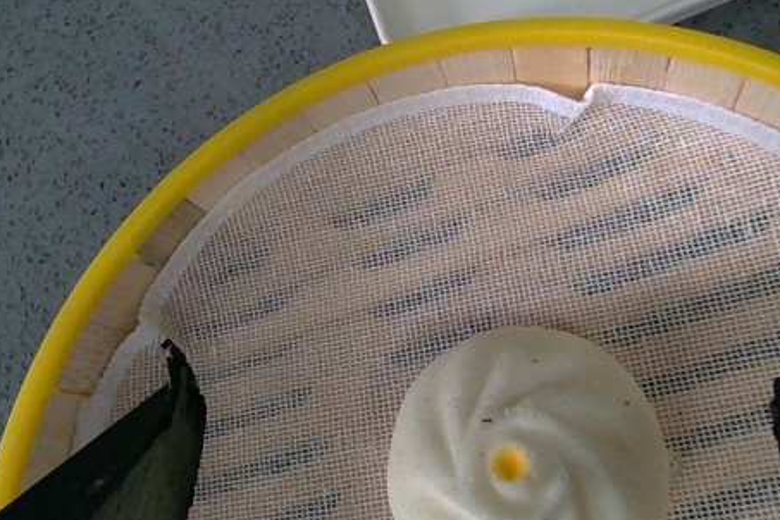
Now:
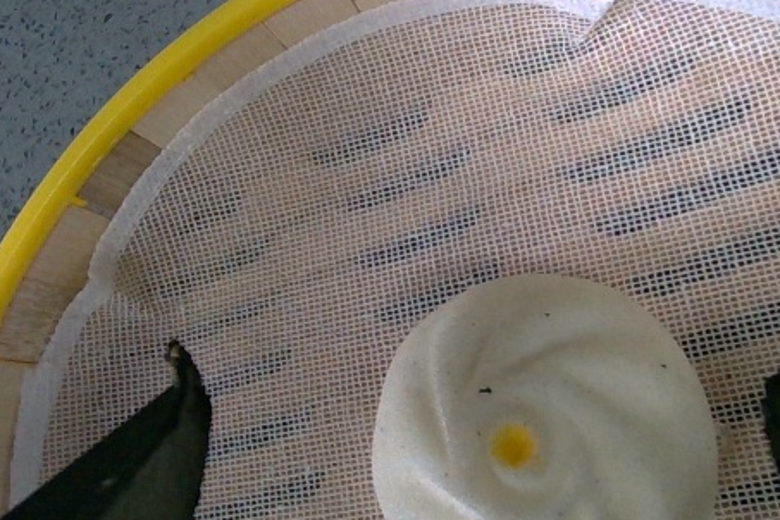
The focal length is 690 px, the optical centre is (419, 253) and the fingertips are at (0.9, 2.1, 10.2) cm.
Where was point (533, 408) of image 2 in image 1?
[524, 435]
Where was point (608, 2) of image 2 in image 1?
[584, 105]
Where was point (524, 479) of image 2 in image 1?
[517, 491]
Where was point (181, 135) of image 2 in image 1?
[224, 201]
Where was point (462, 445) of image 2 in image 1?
[468, 464]
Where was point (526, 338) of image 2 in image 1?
[519, 379]
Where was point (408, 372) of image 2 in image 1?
[421, 406]
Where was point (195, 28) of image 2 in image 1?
[245, 116]
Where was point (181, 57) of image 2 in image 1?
[233, 139]
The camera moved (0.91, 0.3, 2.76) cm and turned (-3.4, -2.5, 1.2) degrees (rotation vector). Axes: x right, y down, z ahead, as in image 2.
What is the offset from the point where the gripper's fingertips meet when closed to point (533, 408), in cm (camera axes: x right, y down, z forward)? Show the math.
In image 1: (524, 435)
Lens distortion: small
Corrected for the turn = (524, 435) rotated by (3.4, 2.5, -1.2) degrees = (557, 391)
Shift in x = 557 - 533 = 24 px
Pixels from centre = 557 - 419 = 138 px
Depth = (focal length * move right - pixels from centre * move ahead) / shift = (690 * 0.91 - 138 * 2.76) / 24 = (627.9 - 380.88) / 24 = 247.02 / 24 = 10.3 cm
Right of the camera = (x - centre x) * depth / focal length = (533 - 419) * 10.3 / 690 = 1.7 cm
Down from the camera = (y - centre y) * depth / focal length = (408 - 253) * 10.3 / 690 = 2.3 cm
From the fingertips = (right, down, depth) - fingertips = (1.7, 2.3, 10.3) - (0.9, 2.1, 10.2) = (0.8, 0.2, 0.1) cm
Between the fingers? yes
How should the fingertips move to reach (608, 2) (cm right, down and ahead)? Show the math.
In image 1: (584, 105)
Lens distortion: small
Corrected for the turn = (584, 105) rotated by (3.4, 2.5, -1.2) degrees = (615, 56)
Shift in y = 56 - 2 = 54 px
Pixels from centre = 56 - 253 = -197 px
Depth = (focal length * move down - pixels from centre * move ahead) / shift = (690 * 0.3 - (-197) * 2.76) / 54 = (207 - (-543.72)) / 54 = 750.72 / 54 = 13.9 cm
Right of the camera = (x - centre x) * depth / focal length = (608 - 419) * 13.9 / 690 = 3.8 cm
Down from the camera = (y - centre y) * depth / focal length = (2 - 253) * 13.9 / 690 = -5.1 cm
From the fingertips = (right, down, depth) - fingertips = (3.8, -5.1, 13.9) - (0.9, 2.1, 10.2) = (2.9, -7.2, 3.7) cm
Between the fingers? no
